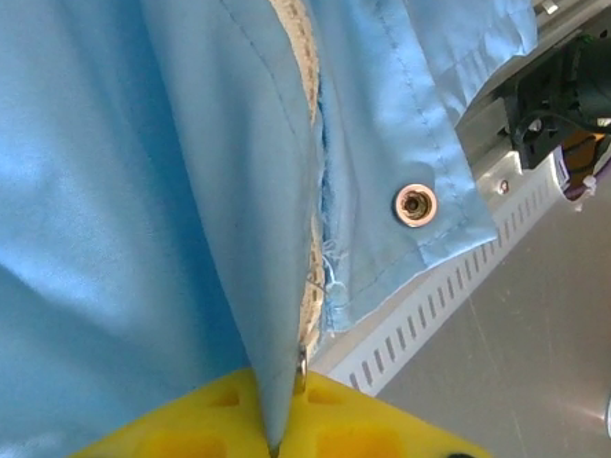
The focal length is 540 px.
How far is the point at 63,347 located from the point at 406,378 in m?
0.222

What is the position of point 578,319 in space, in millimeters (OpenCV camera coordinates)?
(245, 81, 508)

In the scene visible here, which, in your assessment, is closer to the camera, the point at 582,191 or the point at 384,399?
the point at 384,399

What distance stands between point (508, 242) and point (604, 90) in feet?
0.421

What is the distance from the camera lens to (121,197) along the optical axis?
0.172 m

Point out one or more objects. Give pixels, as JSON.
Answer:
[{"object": "pale whitish zipper strip", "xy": [288, 7]}]

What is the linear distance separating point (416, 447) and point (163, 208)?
0.432 feet

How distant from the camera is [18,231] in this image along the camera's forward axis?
16.1 cm

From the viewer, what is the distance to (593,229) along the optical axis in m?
0.509

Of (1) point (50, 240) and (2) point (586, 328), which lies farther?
(2) point (586, 328)

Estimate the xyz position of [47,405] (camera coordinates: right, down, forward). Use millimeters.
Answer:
(-85, 58, 176)

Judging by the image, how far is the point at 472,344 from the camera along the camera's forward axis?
0.387 meters

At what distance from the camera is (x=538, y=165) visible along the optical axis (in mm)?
424

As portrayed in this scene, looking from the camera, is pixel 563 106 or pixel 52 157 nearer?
pixel 52 157

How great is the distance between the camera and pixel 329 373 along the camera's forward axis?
0.956 ft

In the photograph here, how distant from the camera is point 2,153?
0.501ft

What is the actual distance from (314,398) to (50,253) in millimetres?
117

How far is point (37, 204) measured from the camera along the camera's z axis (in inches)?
6.32
